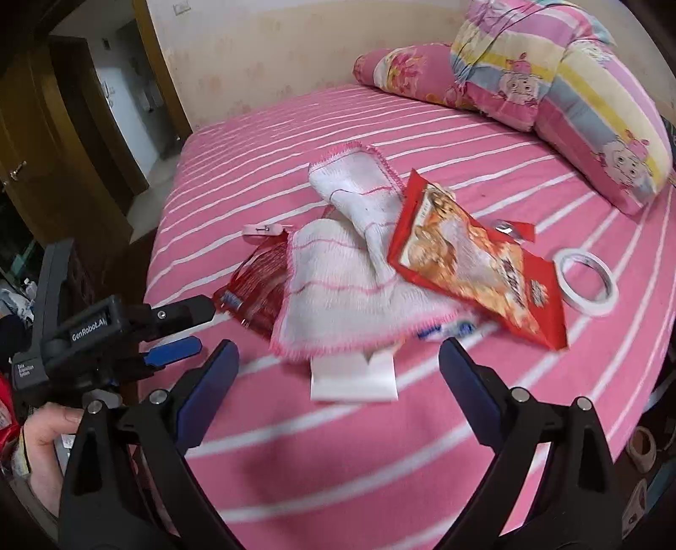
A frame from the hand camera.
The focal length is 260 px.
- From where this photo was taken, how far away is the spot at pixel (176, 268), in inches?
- Around 12.9 inches
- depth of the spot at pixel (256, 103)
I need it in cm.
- Around 121.8 centimetres
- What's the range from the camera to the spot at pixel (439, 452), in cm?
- Around 14.9 centimetres
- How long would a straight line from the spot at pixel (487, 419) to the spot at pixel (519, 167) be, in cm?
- Around 48.4 centimetres
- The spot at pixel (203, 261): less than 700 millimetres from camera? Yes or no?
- Yes
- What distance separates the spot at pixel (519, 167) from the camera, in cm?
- Around 37.1 centimetres
